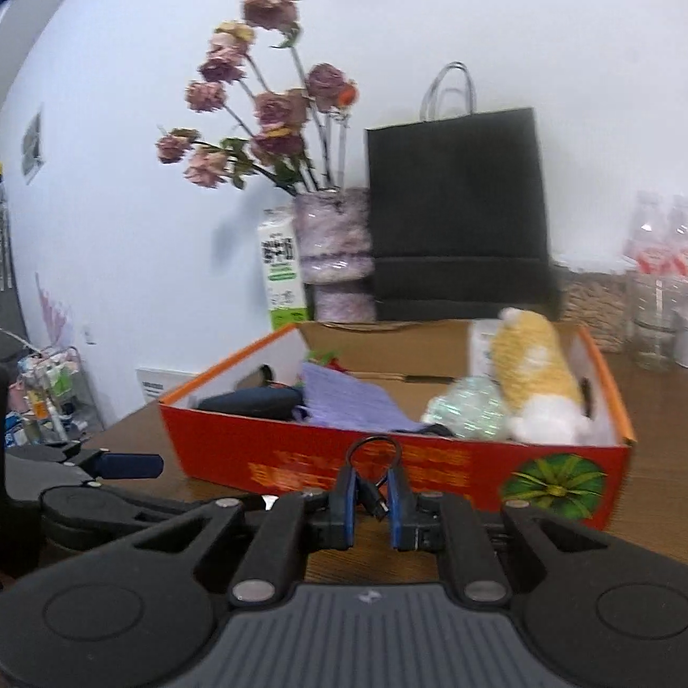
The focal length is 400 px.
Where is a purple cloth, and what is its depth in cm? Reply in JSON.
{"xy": [342, 402], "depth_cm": 34.6}
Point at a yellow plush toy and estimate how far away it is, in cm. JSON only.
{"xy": [542, 392], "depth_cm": 25.9}
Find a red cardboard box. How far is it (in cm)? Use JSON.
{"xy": [413, 359], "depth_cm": 44.4}
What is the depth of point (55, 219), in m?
1.187
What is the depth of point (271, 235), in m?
0.645
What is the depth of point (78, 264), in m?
1.191
